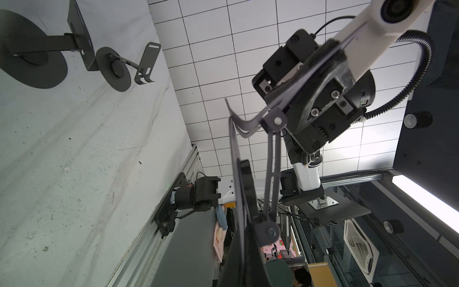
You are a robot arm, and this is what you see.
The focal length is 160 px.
my fingertips and the black stand at <112, 63>: how far apart? Report lengths in centimetres. Round it. Just the number.

42

